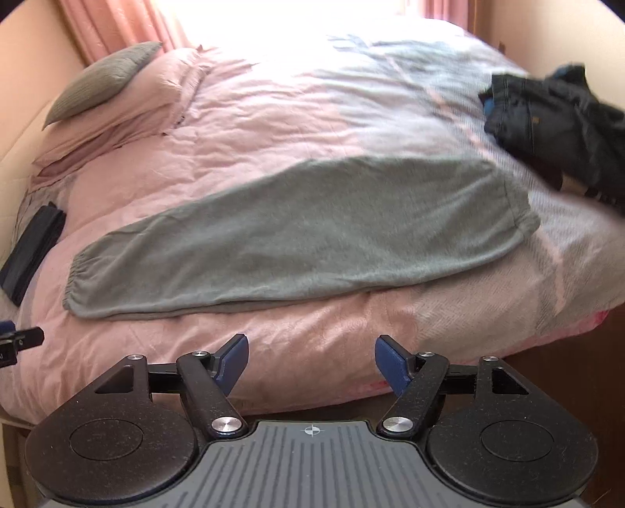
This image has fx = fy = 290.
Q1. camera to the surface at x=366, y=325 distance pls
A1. 35.3cm

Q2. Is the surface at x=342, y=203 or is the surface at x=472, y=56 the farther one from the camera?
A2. the surface at x=472, y=56

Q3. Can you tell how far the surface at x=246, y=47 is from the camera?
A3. 97.7cm

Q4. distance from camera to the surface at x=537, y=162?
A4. 43.1cm

